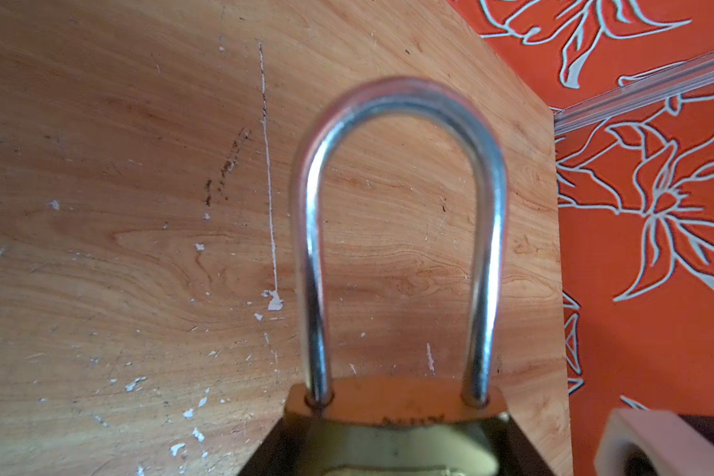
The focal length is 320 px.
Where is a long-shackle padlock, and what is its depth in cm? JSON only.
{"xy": [398, 462], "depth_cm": 7.7}
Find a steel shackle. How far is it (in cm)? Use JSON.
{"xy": [395, 96], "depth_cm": 6.7}
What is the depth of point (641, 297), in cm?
57.1
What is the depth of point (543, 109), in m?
0.60
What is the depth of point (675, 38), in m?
0.50
